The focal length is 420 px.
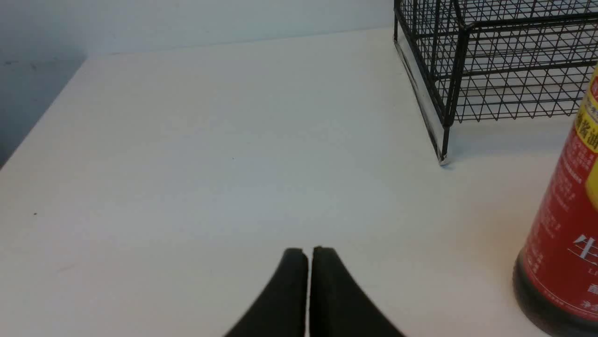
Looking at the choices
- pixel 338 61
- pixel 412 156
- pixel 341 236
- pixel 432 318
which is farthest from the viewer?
pixel 338 61

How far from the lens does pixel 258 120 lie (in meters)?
0.438

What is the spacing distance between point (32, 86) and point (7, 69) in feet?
0.122

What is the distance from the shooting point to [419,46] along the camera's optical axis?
45.1 cm

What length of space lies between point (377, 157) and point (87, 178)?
26.6 centimetres

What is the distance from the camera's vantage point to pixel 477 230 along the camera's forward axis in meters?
0.309

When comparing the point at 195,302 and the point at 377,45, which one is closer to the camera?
the point at 195,302

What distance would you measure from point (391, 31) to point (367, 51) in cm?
7.0

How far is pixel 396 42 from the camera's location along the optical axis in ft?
1.806

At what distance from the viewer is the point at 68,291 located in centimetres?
29.6

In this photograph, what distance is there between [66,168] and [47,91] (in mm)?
292

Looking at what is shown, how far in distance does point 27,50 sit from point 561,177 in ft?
2.129

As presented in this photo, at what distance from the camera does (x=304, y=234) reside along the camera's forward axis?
0.317 m

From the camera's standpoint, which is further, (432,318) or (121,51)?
(121,51)

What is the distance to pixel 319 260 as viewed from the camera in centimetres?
10.7

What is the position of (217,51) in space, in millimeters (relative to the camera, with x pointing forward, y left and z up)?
(568, 112, 164)

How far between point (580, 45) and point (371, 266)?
435 mm

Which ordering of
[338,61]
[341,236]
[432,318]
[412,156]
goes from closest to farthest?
[432,318] → [341,236] → [412,156] → [338,61]

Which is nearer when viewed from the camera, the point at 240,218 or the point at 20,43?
the point at 240,218

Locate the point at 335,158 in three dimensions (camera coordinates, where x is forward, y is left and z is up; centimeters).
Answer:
(38.3, -3.1, 1.4)

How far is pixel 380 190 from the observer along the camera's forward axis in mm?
347

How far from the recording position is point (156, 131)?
437 mm

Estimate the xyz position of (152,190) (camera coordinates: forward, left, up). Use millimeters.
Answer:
(369, 129, -14)
